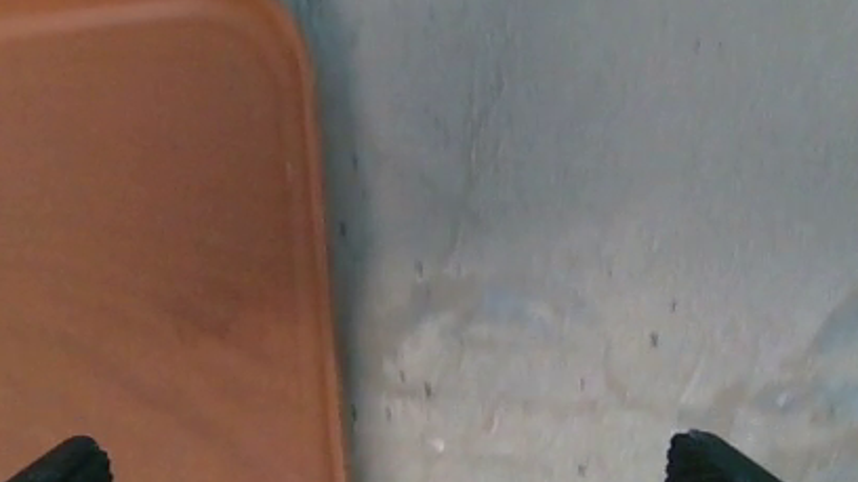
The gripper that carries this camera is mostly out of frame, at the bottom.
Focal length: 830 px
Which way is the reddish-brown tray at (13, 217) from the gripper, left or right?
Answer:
Left, no doubt.
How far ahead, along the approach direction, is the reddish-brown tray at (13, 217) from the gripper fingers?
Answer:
About 0.099 m.
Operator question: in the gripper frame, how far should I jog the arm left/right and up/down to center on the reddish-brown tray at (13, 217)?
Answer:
Move the gripper 0.089 m left and 0.021 m down.
